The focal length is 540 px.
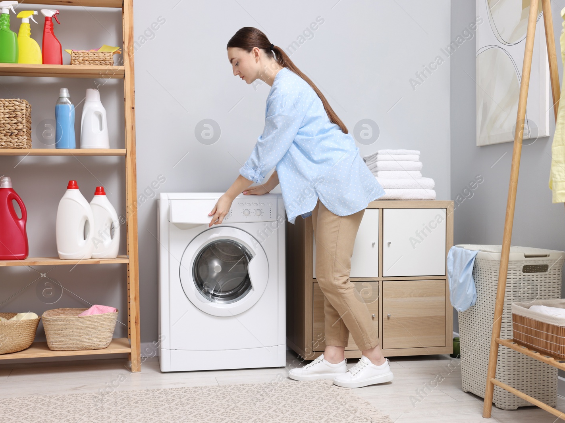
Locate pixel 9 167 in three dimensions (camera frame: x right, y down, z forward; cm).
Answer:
(-124, -20, 245)

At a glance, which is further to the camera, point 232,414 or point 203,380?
point 203,380

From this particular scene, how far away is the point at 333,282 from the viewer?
80.4 inches

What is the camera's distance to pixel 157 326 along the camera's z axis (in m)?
2.61

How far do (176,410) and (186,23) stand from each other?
5.85 feet

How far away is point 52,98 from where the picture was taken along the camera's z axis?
2.48 metres

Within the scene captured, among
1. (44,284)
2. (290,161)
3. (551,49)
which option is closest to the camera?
(551,49)

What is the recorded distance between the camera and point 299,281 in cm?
244

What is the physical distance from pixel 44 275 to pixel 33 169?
0.49m

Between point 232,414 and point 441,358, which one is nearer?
point 232,414

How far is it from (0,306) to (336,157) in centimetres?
166

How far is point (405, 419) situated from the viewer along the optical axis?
1.72 m

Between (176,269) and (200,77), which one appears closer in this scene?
(176,269)

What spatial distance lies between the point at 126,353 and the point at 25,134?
103cm

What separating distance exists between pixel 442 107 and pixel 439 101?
35 millimetres

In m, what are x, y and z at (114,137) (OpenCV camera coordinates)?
(-0.80, -0.35, 2.56)

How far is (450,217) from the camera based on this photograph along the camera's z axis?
7.98 feet

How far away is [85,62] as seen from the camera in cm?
227

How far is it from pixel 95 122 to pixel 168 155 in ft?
1.29

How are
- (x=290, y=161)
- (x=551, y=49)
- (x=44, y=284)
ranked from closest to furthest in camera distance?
1. (x=551, y=49)
2. (x=290, y=161)
3. (x=44, y=284)

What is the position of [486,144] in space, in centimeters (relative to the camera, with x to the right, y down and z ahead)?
(97, -32, 255)

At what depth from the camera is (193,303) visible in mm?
2211

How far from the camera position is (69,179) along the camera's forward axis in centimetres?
250
